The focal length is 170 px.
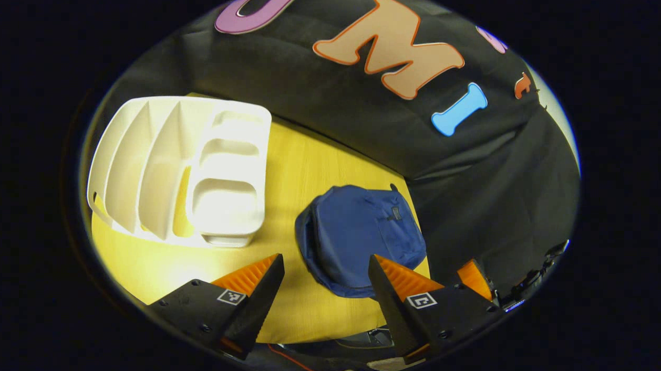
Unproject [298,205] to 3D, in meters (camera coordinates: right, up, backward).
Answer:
(-0.089, -0.063, -0.460)

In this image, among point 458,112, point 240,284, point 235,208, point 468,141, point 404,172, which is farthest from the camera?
point 404,172

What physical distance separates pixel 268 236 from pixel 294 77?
18.47 inches

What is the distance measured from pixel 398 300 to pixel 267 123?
1.070 feet

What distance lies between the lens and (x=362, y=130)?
0.544 metres

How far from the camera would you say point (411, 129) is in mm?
508

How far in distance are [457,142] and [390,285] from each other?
711 mm

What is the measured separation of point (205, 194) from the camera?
0.186 meters

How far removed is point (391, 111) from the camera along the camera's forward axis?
444 millimetres

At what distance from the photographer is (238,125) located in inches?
9.61

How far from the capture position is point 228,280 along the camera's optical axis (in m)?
0.080

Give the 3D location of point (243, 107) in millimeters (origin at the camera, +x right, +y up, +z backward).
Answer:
(-159, 162, -246)

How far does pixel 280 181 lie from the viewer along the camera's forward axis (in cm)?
46.8

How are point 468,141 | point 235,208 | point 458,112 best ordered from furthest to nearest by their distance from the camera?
point 468,141 → point 458,112 → point 235,208

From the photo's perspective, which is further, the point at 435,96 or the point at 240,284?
the point at 435,96

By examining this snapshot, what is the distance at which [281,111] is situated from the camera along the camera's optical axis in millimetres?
494

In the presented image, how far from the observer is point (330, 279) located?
34.6 centimetres

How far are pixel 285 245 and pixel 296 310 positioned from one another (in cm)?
19.1

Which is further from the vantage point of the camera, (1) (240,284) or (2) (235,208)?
(2) (235,208)

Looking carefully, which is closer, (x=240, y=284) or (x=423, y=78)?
(x=240, y=284)

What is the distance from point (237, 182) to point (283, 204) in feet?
0.745

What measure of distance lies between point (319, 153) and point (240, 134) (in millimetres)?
385

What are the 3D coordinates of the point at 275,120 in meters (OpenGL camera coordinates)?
(-0.210, 0.281, -0.571)
